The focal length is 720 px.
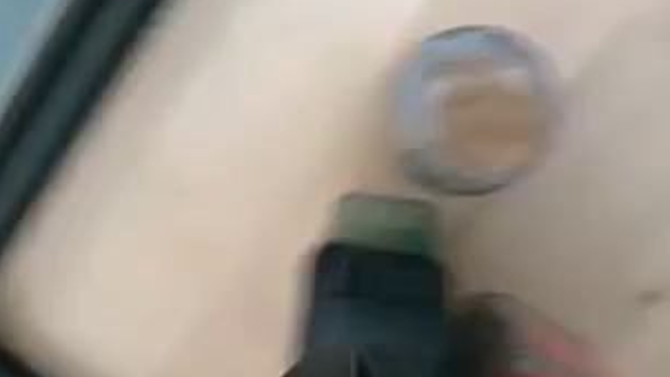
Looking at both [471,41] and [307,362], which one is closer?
[307,362]

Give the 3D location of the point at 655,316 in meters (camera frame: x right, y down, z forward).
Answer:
(0.098, 0.039, 0.224)

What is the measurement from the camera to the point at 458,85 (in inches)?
6.43

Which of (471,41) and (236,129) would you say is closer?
(471,41)

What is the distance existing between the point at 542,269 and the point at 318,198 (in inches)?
2.86

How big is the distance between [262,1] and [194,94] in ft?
0.12

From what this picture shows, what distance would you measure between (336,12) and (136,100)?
69 millimetres

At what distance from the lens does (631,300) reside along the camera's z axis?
0.22m

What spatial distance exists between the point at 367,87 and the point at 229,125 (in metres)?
0.04

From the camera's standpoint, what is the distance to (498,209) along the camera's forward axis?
0.735 ft

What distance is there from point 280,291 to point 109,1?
0.10 meters

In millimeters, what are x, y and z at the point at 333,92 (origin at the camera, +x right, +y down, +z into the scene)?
(-1, -29, 224)

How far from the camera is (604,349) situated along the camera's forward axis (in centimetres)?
22.6

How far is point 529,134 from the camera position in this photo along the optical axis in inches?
6.51

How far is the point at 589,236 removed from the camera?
0.22 meters

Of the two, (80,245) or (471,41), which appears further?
(80,245)

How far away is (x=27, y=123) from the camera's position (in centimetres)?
21.6

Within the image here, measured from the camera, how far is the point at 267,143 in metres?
0.23

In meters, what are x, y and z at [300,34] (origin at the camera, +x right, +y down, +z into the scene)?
(-0.011, -0.046, 0.223)

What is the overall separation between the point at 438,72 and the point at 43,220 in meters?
0.15

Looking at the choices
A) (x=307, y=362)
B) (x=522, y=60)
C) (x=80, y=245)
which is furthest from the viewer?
(x=80, y=245)

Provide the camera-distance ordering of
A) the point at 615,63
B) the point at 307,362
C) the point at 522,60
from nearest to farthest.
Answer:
the point at 307,362, the point at 522,60, the point at 615,63

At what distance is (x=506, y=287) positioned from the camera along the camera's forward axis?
0.743 feet
